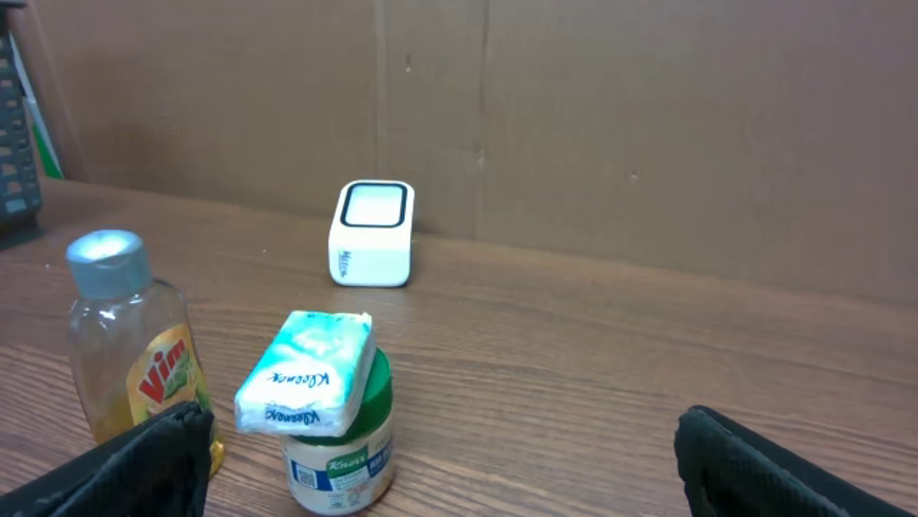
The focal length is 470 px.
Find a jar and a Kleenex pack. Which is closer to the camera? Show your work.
Jar: pixel (339, 467), depth ≈ 25.0 cm
Kleenex pack: pixel (301, 392), depth ≈ 21.2 cm
Depths: 21.2 < 25.0
Closer to the camera: Kleenex pack
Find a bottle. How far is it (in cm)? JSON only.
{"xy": [135, 364], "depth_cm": 23.7}
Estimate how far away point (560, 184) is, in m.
0.597
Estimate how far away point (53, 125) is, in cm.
85.0
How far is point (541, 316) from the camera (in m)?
0.481
